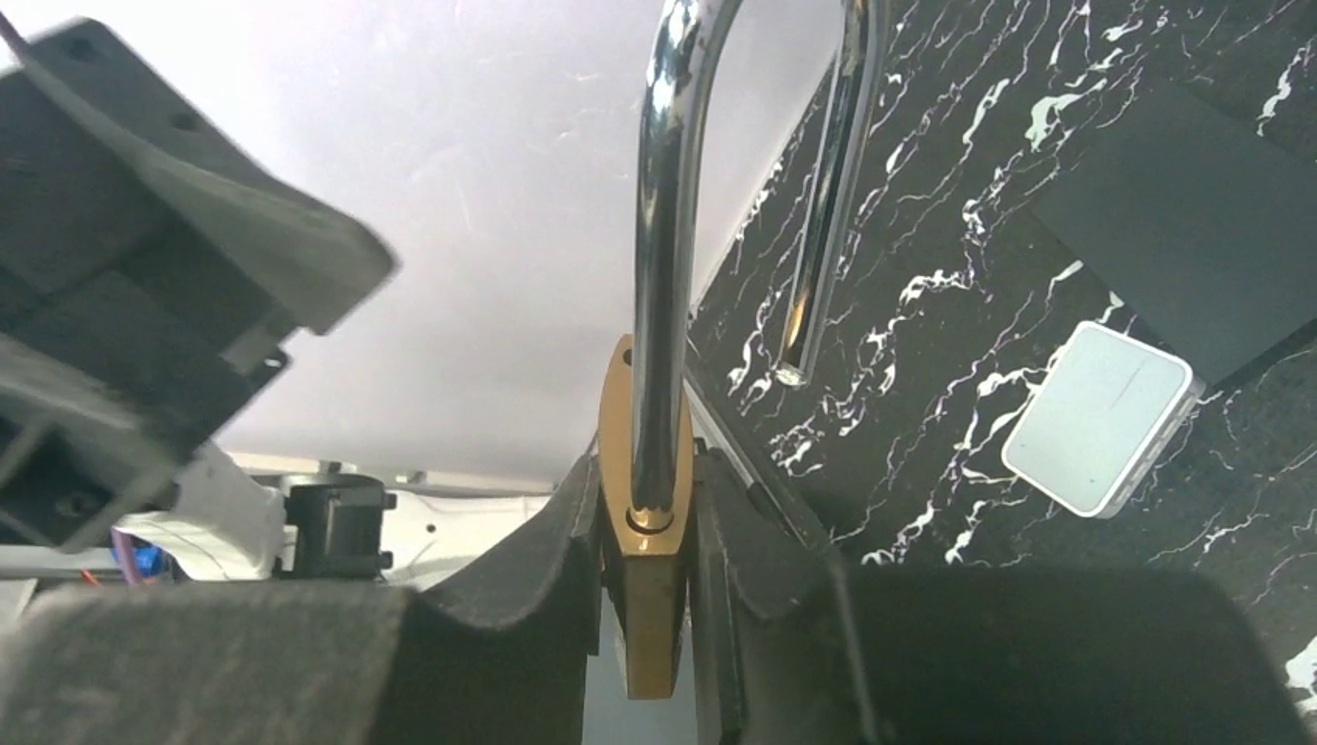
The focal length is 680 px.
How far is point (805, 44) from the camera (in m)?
0.71
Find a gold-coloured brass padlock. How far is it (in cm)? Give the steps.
Location: (646, 531)
Edge pixels: (610, 516), (689, 519)
Apparent size = sqrt((689 - 610)**2 + (519 - 516)**2) = 79 px
Actual size ~ 1.3 cm
Depth = focal length * actual size / apparent size = 680 * 1.3 / 79 = 11.2 cm
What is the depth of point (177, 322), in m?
0.19
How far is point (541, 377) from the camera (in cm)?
86.5
